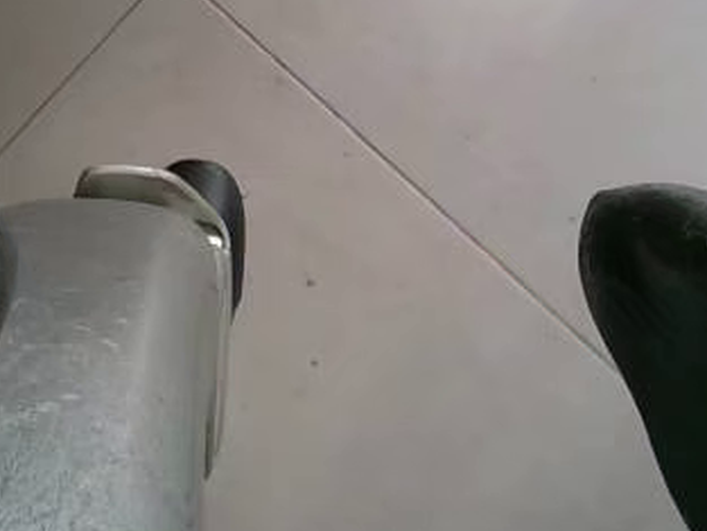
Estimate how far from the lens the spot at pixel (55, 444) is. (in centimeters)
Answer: 12.0 centimeters
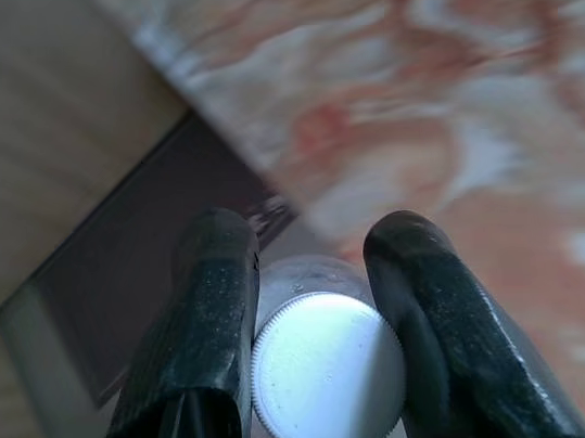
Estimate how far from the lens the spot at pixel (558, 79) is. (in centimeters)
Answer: 23.0 centimeters
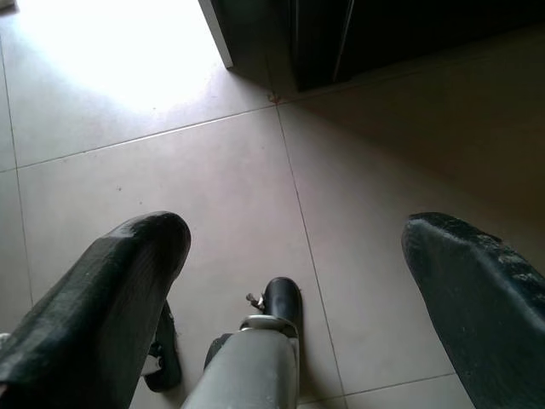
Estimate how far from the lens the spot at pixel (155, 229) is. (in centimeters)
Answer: 8.3 centimeters
